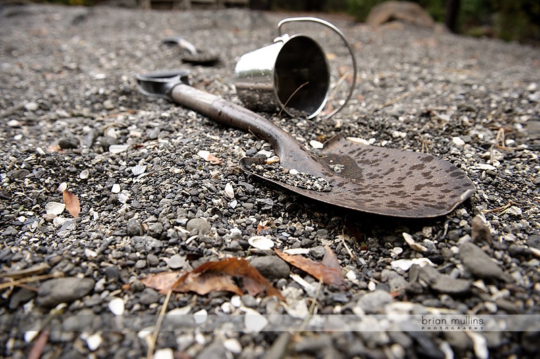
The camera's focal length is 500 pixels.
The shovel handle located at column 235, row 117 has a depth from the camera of 644 millimeters.
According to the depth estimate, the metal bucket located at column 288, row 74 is 738 millimeters from the camera.
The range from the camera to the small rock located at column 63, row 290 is 417 millimeters.
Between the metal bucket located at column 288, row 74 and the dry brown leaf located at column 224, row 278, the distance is 386 millimeters.
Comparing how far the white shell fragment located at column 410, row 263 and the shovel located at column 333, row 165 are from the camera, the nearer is the white shell fragment.
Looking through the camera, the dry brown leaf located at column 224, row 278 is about 444 millimeters away.
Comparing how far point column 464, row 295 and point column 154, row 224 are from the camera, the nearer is point column 464, row 295.
